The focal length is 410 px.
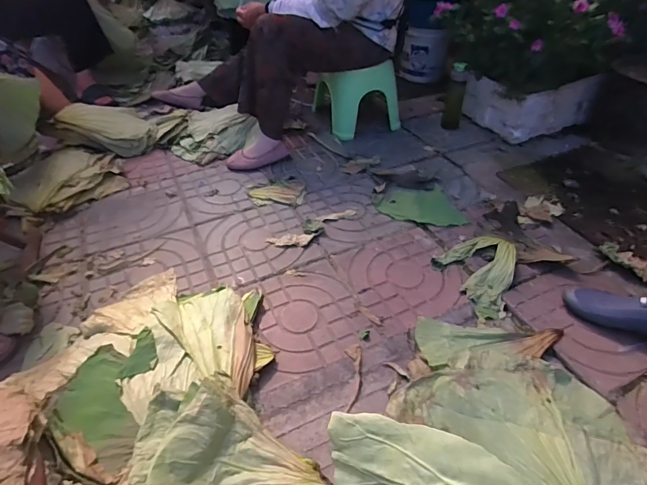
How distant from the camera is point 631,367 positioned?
0.837 m

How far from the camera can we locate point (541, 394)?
0.803 m

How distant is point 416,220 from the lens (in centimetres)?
122.3

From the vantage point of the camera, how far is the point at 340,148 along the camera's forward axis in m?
1.576

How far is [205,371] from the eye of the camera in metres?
0.808

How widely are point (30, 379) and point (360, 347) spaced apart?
65.3cm

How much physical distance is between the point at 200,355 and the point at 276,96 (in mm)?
874

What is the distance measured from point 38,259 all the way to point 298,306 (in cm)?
74.5

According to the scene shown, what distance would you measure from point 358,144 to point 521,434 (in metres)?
1.141

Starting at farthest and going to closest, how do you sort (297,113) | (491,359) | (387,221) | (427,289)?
(297,113)
(387,221)
(427,289)
(491,359)

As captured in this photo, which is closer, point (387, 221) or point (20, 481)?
point (20, 481)

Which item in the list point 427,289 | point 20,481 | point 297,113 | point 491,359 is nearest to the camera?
point 20,481

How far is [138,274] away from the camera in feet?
3.514

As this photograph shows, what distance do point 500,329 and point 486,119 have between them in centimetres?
93.8

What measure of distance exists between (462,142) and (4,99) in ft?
4.941

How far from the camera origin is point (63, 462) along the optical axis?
0.630 meters

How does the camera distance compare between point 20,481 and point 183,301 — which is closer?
point 20,481

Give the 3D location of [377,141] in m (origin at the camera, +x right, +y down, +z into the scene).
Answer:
(0.213, -0.397, 1.594)

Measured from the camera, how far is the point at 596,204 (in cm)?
133.2

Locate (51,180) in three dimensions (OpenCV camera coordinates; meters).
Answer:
(-0.882, -0.201, 1.322)

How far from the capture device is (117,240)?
1191 millimetres

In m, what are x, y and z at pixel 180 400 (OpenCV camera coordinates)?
(-0.257, 0.286, 0.735)

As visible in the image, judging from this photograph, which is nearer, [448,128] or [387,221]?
[387,221]
